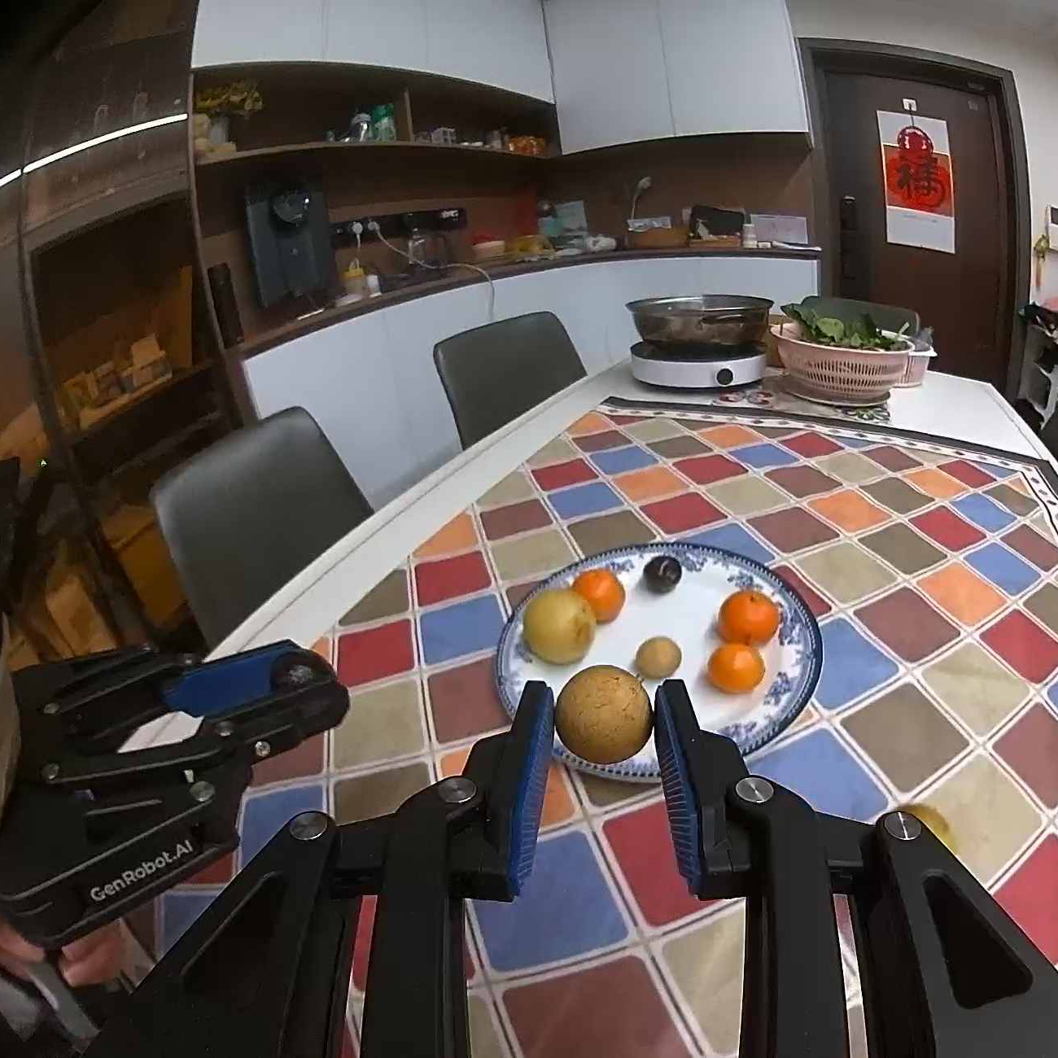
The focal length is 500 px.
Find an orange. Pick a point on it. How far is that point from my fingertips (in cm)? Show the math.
Where the fingertips would meet: pixel (607, 699), depth ≈ 12.9 cm
Orange: pixel (597, 585), depth ≈ 35.6 cm
Ahead = object depth − fingertip depth = 35.6 − 12.9 = 22.7 cm
Right of the fingertips ≈ -0.5 cm
Down from the fingertips ≈ -1.9 cm
Total distance = √(ahead² + right² + down²) = √(22.7² + (-0.5)² + (-1.9)²) = 22.8 cm
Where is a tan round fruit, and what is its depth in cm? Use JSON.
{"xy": [602, 710], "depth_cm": 11.3}
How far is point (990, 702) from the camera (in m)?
0.25
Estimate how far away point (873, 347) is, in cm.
66.8
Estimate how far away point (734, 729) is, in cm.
26.8
